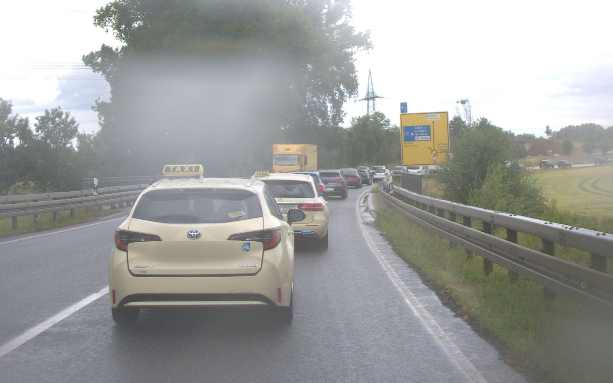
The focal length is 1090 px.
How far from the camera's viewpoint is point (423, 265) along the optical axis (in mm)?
17247

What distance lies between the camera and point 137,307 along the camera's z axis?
31.9 feet

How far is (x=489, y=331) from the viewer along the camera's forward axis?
33.5 feet

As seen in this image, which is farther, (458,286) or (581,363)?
(458,286)

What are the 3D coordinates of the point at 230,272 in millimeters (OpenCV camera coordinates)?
(-661, 751, 9722)

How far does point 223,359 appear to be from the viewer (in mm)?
9068

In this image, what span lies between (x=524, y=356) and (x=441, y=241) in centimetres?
1215

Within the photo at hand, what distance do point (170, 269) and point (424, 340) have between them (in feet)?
7.82

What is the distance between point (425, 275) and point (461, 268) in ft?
1.74

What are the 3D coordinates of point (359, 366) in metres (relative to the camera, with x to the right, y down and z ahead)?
(0.44, 1.41, 8.68)

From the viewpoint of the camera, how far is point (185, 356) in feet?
30.3

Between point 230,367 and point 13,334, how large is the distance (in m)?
2.11

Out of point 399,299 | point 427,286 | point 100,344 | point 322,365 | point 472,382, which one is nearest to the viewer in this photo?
point 472,382

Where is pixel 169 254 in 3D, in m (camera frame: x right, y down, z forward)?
(-1.20, 0.59, 9.71)

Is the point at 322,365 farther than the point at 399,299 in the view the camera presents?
No

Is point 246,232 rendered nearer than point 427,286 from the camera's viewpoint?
Yes

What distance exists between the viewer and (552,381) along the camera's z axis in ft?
25.6

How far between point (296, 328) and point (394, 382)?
2.56m

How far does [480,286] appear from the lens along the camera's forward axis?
13.9 meters

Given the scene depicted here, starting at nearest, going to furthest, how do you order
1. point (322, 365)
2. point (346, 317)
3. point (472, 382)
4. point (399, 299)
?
point (472, 382)
point (322, 365)
point (346, 317)
point (399, 299)

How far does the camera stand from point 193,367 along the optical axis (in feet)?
28.1

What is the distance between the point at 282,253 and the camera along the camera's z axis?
9.90 metres

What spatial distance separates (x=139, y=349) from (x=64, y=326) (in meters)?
1.85
